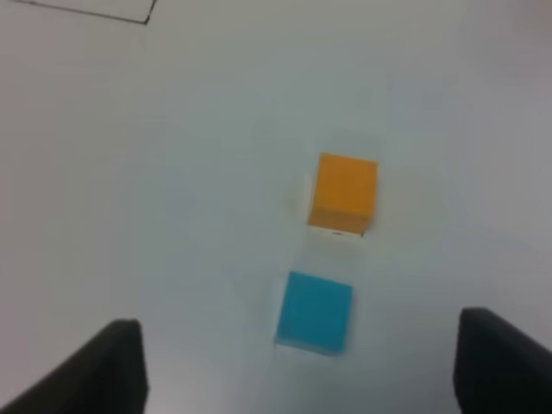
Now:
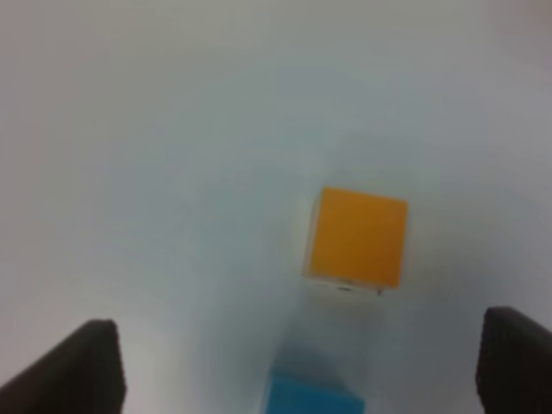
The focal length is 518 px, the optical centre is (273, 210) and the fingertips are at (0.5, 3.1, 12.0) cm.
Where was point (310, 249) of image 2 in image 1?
[312, 197]
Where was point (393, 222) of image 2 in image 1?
[368, 175]
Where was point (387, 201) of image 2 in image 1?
[364, 161]
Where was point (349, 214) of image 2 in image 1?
[339, 169]
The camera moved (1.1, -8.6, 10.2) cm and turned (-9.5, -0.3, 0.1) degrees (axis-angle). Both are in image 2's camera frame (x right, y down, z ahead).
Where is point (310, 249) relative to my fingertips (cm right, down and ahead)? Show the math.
Match in image 1: (312, 197)
Lens distortion: small
Without the rotation = (312, 197) rotated by (9.5, 0.3, -0.1) degrees = (315, 110)
Disparity in y = 110 − 249 = -139 px
Pixels from centre = 110 − 210 = -100 px
Depth = (focal length × move down − pixels from centre × move ahead) / disparity = (518 × (-8.6) − (-100) × 10.2) / (-139) = (-4454.8 − (-1020)) / (-139) = -3434.8 / (-139) = 24.7 cm
Right of the camera = (x − centre x) × depth / focal length = (310 − 273) × 24.7 / 518 = 1.8 cm
Down from the camera = (y − centre y) × depth / focal length = (249 − 210) × 24.7 / 518 = 1.9 cm
Offset = (right, down, depth) − fingertips = (1.8, 1.9, 24.7) − (0.5, 3.1, 12.0) = (1.3, -1.2, 12.7) cm
Between the fingers? no
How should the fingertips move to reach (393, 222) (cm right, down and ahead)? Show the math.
Match in image 1: (368, 175)
Lens distortion: small
Without the rotation = (368, 175) rotated by (9.5, 0.3, -0.1) degrees = (373, 87)
Disparity in y = 87 − 222 = -135 px
Pixels from centre = 87 − 210 = -123 px
Depth = (focal length × move down − pixels from centre × move ahead) / disparity = (518 × (-8.6) − (-123) × 10.2) / (-135) = (-4454.8 − (-1254.6)) / (-135) = -3200.2 / (-135) = 23.7 cm
Right of the camera = (x − centre x) × depth / focal length = (393 − 273) × 23.7 / 518 = 5.5 cm
Down from the camera = (y − centre y) × depth / focal length = (222 − 210) × 23.7 / 518 = 0.5 cm
Offset = (right, down, depth) − fingertips = (5.5, 0.5, 23.7) − (0.5, 3.1, 12.0) = (5.0, -2.6, 11.7) cm
Between the fingers? no
